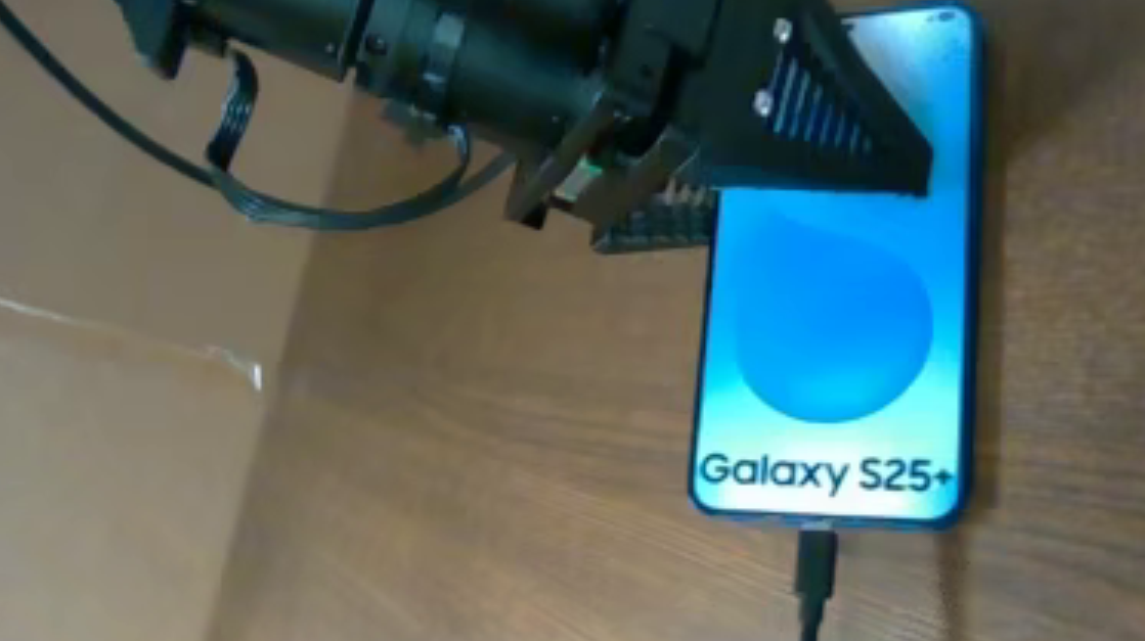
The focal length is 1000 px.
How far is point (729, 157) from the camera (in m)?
0.25
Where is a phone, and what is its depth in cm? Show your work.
Location: (836, 381)
Edge pixels: (712, 257), (975, 267)
Span in the image = sqrt((975 - 712)^2 + (267 - 257)^2) = 263 px
Physical span: about 8.2 cm
Distance = focal length * physical span / span in the image = 1000 * 8.2 / 263 = 31.2 cm
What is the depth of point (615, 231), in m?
0.30
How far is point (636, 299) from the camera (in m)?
0.42
